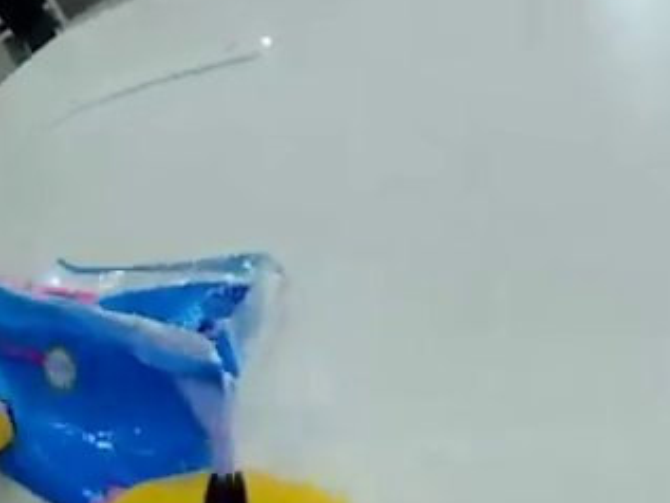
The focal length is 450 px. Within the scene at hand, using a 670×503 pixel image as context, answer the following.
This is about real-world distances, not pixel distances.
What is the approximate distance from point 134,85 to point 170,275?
29.1cm

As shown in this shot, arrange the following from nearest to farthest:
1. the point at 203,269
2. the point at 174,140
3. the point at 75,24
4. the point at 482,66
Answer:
1. the point at 203,269
2. the point at 482,66
3. the point at 174,140
4. the point at 75,24

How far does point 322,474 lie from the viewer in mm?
115

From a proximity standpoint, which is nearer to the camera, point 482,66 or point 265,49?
point 482,66

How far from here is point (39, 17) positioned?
2542 mm

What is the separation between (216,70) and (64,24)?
2845 millimetres

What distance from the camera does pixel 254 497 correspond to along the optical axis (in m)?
0.085

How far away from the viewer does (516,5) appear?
0.300 meters

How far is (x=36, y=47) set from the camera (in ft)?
8.729

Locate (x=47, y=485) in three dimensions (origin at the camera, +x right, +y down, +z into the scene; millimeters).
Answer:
(-97, 84, 116)

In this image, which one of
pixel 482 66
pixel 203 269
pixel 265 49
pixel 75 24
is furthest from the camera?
pixel 75 24

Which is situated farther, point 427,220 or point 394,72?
point 394,72

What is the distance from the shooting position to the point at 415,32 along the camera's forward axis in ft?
0.959

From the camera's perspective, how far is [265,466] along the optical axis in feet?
0.391

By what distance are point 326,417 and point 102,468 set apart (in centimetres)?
7.4

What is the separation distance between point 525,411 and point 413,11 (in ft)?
1.036

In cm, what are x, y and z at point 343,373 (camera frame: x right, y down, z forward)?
(0.4, 3.8, 13.6)

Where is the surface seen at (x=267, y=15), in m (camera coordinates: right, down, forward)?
(-0.055, -0.240, 0.403)

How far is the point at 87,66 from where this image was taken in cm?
50.6

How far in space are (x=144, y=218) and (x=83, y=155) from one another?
0.137 m

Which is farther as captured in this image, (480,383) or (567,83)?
(567,83)

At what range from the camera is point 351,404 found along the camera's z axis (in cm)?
12.8

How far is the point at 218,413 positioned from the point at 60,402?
0.068m
